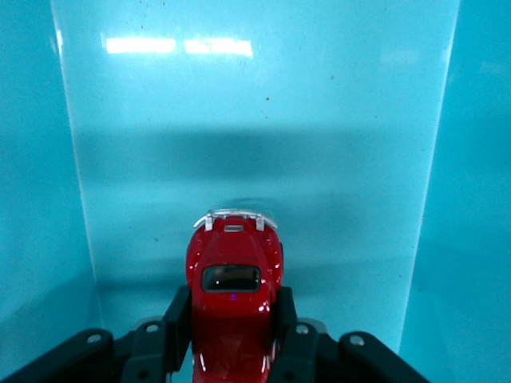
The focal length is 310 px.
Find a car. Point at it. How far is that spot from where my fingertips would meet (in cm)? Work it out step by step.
Where the fingertips would meet: pixel (237, 305), depth ≈ 16.4 cm
Car: pixel (235, 261), depth ≈ 13.9 cm
Ahead = object depth - fingertip depth = 13.9 - 16.4 = -2.5 cm
Right of the fingertips ≈ 0.1 cm
Down from the fingertips ≈ -2.9 cm
Straight-line distance = √(ahead² + right² + down²) = √((-2.5)² + 0.1² + (-2.9)²) = 3.8 cm
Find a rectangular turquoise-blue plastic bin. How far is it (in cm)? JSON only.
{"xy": [350, 120], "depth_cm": 18.6}
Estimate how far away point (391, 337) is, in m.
0.238
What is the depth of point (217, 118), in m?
0.174
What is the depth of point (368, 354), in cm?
10.0
